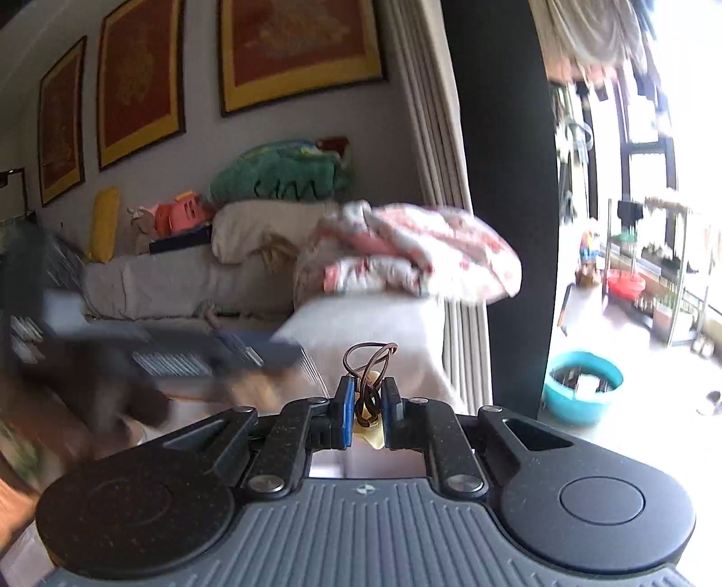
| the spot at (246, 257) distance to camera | 107.9 cm. |
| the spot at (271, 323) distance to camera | 103.7 cm. |
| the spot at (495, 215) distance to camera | 81.5 cm. |
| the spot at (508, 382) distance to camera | 103.0 cm. |
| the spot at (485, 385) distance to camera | 86.0 cm. |
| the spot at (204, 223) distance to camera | 112.1 cm. |
